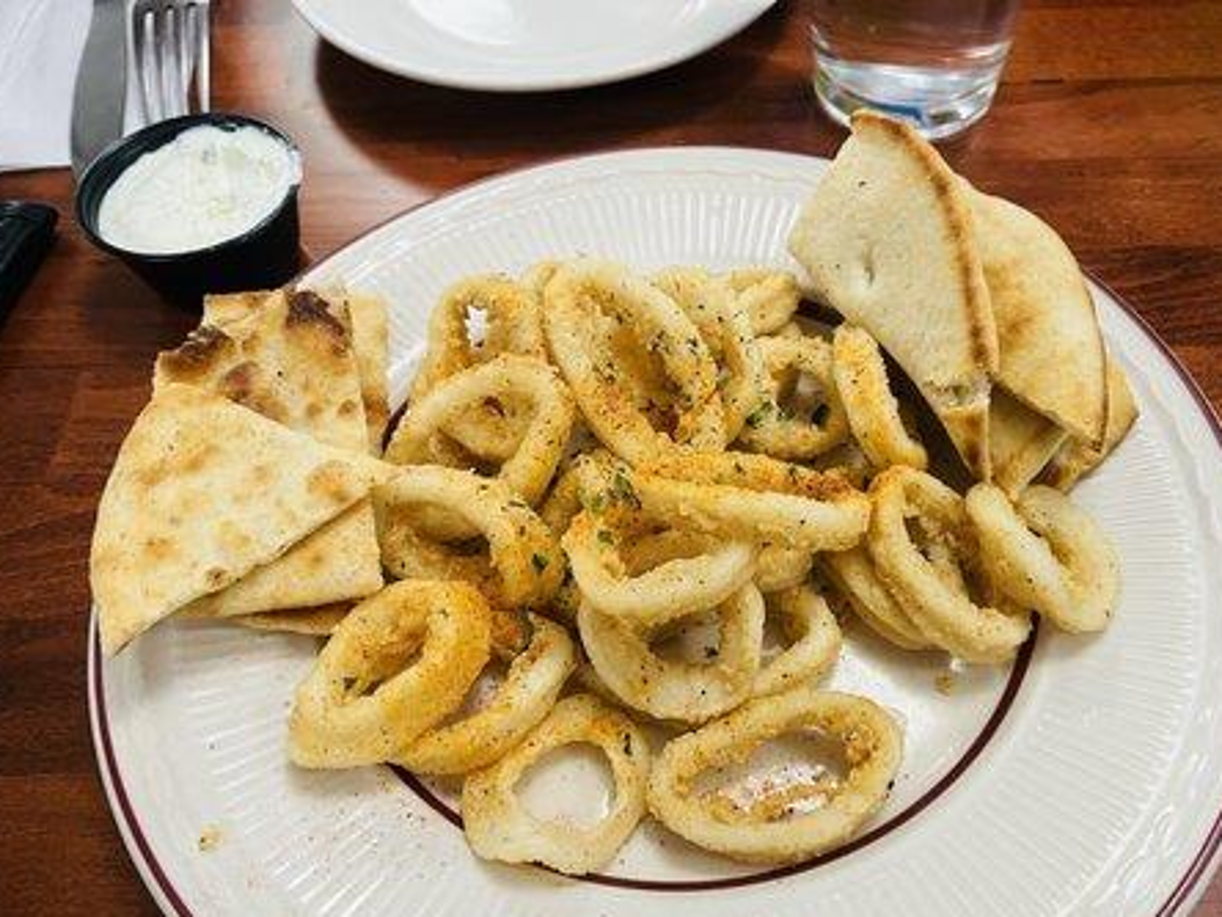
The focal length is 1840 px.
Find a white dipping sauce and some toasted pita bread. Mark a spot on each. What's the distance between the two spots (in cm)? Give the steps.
White dipping sauce: at (196, 191), depth ~ 49.6 cm
Toasted pita bread: at (906, 271), depth ~ 44.0 cm
Gap across the image ~ 18.8 cm
Depth gap = 49.6 - 44.0 = 5.6 cm
Distance = sqrt(gap across the image**2 + depth gap**2) = sqrt(18.8**2 + 5.6**2) = 19.6 cm
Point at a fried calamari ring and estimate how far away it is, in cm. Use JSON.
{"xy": [783, 805], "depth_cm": 40.0}
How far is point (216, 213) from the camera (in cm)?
49.3
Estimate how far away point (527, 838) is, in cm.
38.2
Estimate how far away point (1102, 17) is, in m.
0.603
